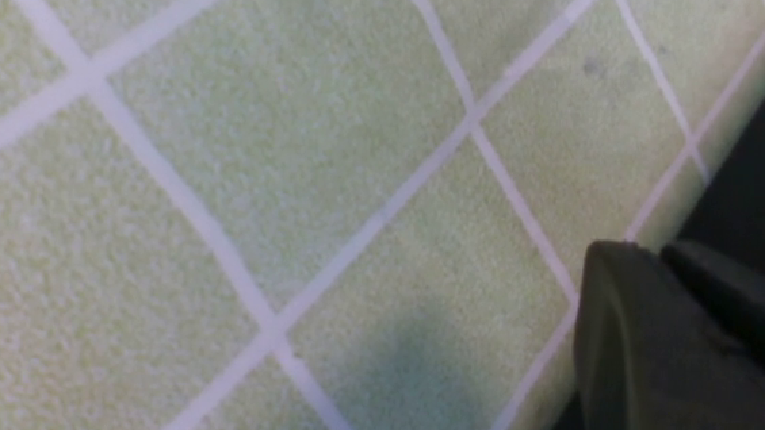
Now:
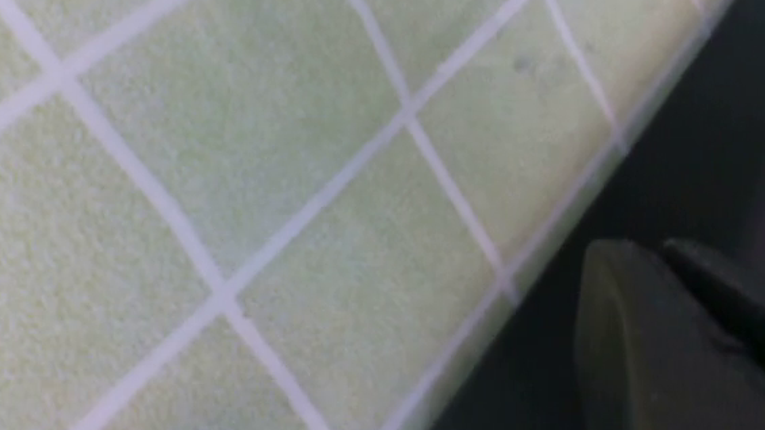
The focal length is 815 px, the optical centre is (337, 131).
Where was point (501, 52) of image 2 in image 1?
[570, 55]
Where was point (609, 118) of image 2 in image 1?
[684, 126]
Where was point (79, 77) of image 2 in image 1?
[109, 78]
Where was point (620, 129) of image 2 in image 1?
[695, 138]
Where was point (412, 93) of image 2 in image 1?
[477, 98]
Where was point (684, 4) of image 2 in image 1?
[755, 5]
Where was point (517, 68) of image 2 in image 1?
[587, 73]
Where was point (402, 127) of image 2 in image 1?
[467, 136]
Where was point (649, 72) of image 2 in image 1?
[723, 79]
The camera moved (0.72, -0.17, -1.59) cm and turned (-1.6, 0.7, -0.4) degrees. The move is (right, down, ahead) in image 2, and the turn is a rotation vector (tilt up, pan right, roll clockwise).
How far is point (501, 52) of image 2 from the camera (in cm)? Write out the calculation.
In image 1: (570, 55)
Lens distortion: small
Corrected for the turn = (570, 55) rotated by (1.6, -0.7, 0.4) degrees = (561, 34)
Shift in x = 561 - 501 = 60 px
Pixels from centre = 561 - 337 = 224 px
Depth = (focal length · move right - pixels from centre · move ahead) / shift = (815 · 0.72 - 224 · (-1.59)) / 60 = (586.8 - (-356.16)) / 60 = 942.96 / 60 = 15.7 cm
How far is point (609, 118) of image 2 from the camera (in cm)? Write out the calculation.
In image 1: (684, 126)
Lens distortion: small
Corrected for the turn = (684, 126) rotated by (1.6, -0.7, 0.4) degrees = (673, 106)
Shift in x = 673 - 609 = 64 px
Pixels from centre = 673 - 337 = 336 px
Depth = (focal length · move right - pixels from centre · move ahead) / shift = (815 · 0.72 - 336 · (-1.59)) / 64 = (586.8 - (-534.24)) / 64 = 1121.04 / 64 = 17.5 cm
